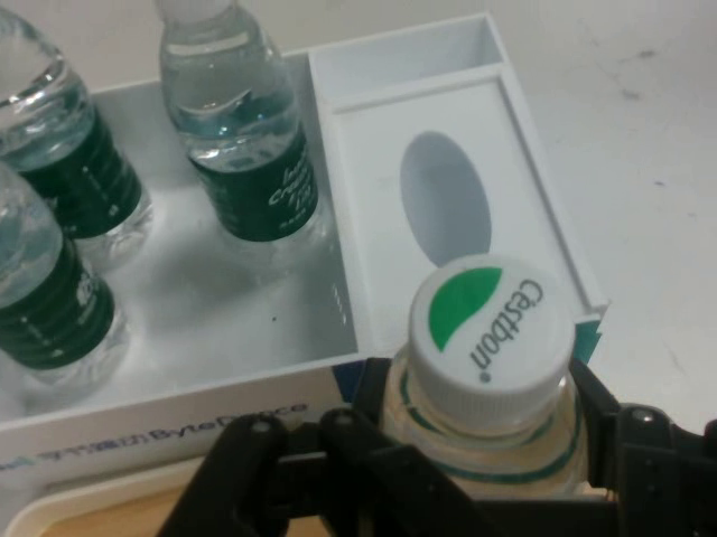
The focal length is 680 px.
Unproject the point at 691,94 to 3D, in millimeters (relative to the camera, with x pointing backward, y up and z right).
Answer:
(-441, 112, 214)

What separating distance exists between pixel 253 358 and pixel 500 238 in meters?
0.15

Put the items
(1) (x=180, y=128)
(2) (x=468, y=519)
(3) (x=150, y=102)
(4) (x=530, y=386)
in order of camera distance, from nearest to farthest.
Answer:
1. (2) (x=468, y=519)
2. (4) (x=530, y=386)
3. (1) (x=180, y=128)
4. (3) (x=150, y=102)

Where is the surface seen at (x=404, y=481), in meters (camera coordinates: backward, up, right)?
(-0.104, -0.033, 0.007)

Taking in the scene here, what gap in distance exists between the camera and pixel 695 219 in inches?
15.51

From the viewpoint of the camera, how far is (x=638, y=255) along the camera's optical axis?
38.6cm

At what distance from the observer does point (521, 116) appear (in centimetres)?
34.5

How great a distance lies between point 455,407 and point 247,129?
204mm

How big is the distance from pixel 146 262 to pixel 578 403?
12.50 inches

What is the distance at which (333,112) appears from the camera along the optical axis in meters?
0.36

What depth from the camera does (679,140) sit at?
0.42m

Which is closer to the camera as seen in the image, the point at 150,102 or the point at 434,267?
the point at 434,267

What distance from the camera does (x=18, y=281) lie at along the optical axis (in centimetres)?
29.2

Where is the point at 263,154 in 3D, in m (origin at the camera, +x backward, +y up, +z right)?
(-0.320, 0.053, -0.045)

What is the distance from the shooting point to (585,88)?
0.45m

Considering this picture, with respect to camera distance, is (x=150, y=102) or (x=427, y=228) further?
(x=150, y=102)

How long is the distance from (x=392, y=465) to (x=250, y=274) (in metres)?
0.30

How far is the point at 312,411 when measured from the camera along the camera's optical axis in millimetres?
327

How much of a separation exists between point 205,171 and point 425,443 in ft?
0.72

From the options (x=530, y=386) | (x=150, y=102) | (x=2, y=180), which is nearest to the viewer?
(x=530, y=386)

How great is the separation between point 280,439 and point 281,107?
21.1 centimetres

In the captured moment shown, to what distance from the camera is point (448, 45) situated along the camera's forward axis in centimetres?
39.4

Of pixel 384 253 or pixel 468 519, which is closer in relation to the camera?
pixel 468 519
